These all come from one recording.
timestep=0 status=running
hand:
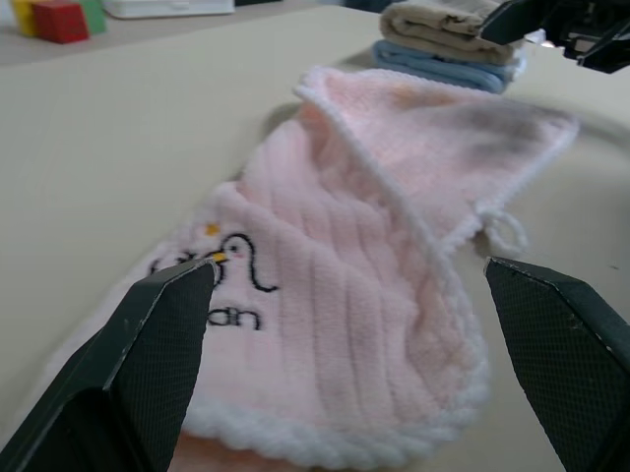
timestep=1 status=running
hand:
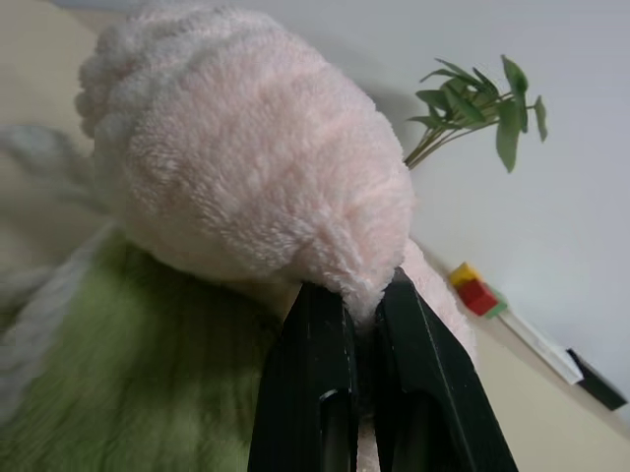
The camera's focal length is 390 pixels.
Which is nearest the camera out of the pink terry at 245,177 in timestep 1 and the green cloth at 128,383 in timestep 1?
The pink terry.
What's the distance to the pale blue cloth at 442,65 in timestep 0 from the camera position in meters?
~0.426 meters.
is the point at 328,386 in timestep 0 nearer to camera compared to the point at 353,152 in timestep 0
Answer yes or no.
Yes.
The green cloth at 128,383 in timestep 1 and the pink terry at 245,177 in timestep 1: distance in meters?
~0.058 meters.
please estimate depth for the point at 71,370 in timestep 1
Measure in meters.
~0.088 meters.
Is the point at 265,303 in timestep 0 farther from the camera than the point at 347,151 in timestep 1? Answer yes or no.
Yes.
